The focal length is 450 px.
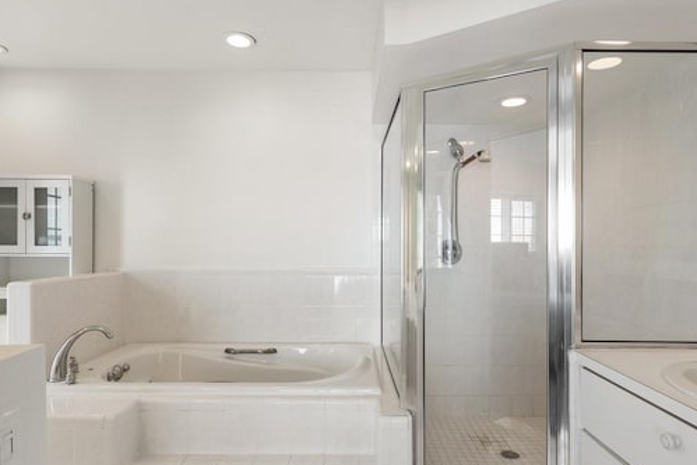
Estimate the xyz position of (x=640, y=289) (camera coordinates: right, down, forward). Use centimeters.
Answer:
(107, 21, 161)

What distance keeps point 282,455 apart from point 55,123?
272cm

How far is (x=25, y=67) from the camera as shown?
10.3 feet

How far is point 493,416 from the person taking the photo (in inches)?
75.1

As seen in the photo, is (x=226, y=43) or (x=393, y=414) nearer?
(x=393, y=414)

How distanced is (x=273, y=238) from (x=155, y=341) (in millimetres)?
1074

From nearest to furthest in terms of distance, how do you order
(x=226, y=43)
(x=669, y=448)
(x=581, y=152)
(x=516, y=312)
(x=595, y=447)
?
(x=669, y=448)
(x=595, y=447)
(x=581, y=152)
(x=516, y=312)
(x=226, y=43)

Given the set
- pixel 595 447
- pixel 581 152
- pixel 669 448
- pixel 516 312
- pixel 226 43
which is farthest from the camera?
pixel 226 43

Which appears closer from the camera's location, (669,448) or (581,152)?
(669,448)

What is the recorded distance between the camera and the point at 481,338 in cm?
199

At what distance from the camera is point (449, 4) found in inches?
66.6

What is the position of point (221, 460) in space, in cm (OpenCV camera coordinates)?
(-56, 100, 191)

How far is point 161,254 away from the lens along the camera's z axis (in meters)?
3.09

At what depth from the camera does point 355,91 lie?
3125mm

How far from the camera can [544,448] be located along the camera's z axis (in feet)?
5.32

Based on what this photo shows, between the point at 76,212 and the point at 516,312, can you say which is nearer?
the point at 516,312

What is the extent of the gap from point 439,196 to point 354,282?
3.99ft

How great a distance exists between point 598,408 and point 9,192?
3.37 meters

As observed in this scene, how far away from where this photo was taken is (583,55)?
161 centimetres

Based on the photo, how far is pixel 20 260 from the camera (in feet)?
10.0

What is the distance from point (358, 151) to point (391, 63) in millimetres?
1185

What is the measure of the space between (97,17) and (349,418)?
2457mm

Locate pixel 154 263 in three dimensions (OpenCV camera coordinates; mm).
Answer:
(-1340, 218, 3088)
